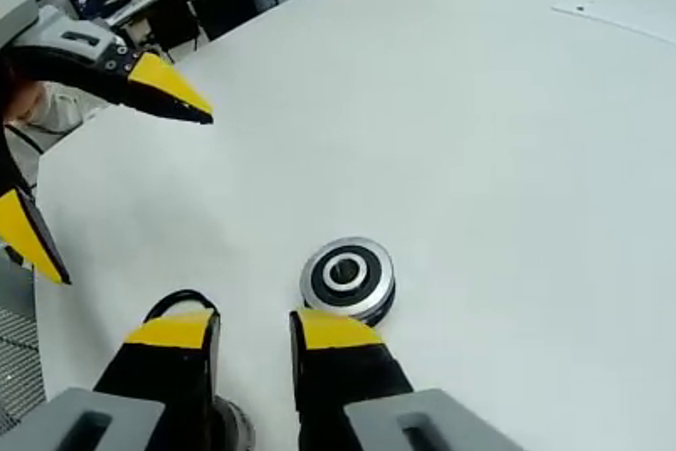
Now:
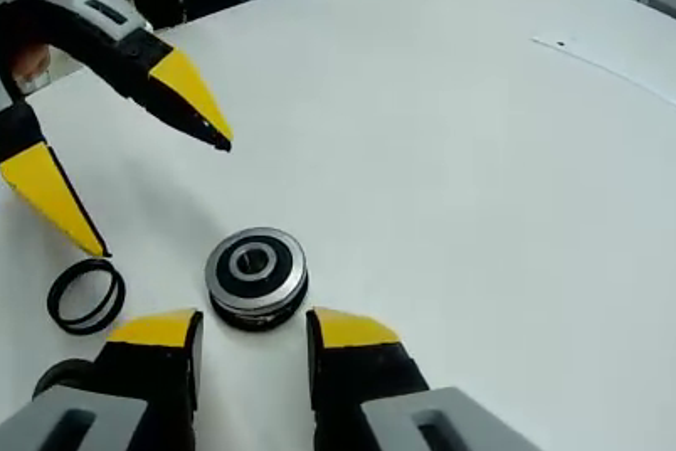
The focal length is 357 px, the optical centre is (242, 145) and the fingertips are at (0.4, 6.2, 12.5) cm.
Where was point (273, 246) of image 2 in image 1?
[361, 255]
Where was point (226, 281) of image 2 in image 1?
[321, 292]
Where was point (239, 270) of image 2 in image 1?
[333, 280]
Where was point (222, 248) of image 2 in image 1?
[315, 260]
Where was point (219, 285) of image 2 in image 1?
[314, 295]
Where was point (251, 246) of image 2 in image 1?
[341, 257]
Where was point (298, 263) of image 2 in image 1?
[386, 269]
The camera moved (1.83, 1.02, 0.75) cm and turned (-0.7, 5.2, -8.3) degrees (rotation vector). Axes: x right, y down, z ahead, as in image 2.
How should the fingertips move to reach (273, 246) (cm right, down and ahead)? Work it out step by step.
Same point in image 1: (361, 255)
Lens distortion: too large to triangulate
Depth by eye ≈ 14.4 cm
Right of the camera = (x - centre x) * depth / focal length = (273 - 242) * 14.4 / 357 = 1.3 cm
Down from the camera = (y - centre y) * depth / focal length = (246 - 145) * 14.4 / 357 = 4.1 cm
From the fingertips = (right, down, depth) - fingertips = (1.3, 4.1, 14.4) - (0.4, 6.2, 12.5) = (0.9, -2.1, 1.9) cm
Between the fingers? no
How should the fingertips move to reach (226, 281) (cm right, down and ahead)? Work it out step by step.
Same point in image 1: (321, 292)
Lens distortion: too large to triangulate
Depth by eye ≈ 13.6 cm
Right of the camera ≈ -0.6 cm
Down from the camera ≈ 5.5 cm
From the fingertips = (right, down, depth) - fingertips = (-0.6, 5.5, 13.6) - (0.4, 6.2, 12.5) = (-1.0, -0.7, 1.1) cm
Between the fingers? maybe
